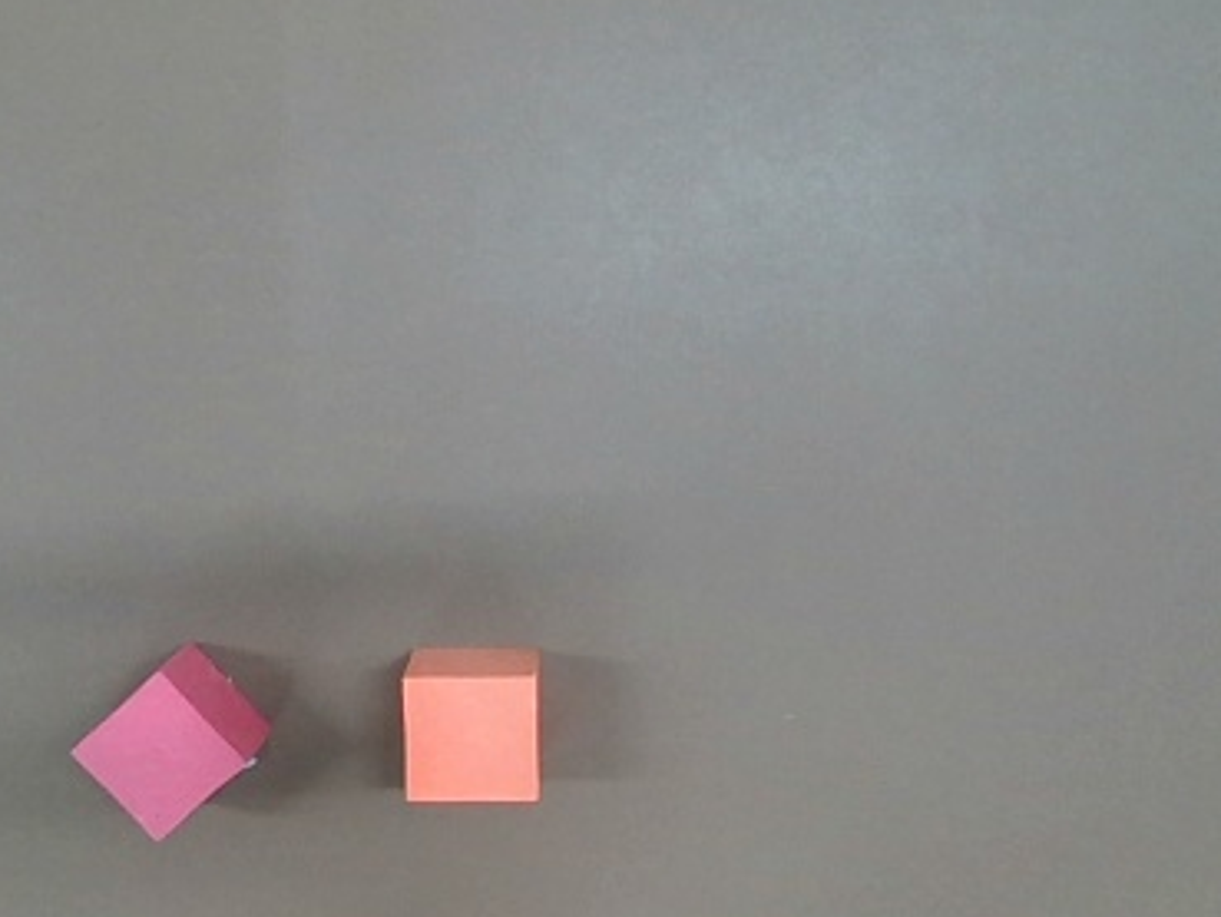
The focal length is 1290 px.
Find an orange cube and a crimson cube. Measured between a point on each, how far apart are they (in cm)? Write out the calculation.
Orange cube: at (474, 726), depth ≈ 58.7 cm
Crimson cube: at (177, 739), depth ≈ 58.6 cm
Difference in the image plane ≈ 13.6 cm
Depth difference = 58.7 - 58.6 = 0.1 cm
Distance = sqrt(difference in the image plane^2 + depth difference^2) = sqrt(13.6^2 + 0.1^2) = 13.6 cm
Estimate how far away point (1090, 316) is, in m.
0.615
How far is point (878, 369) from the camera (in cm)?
61.9
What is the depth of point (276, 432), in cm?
62.3
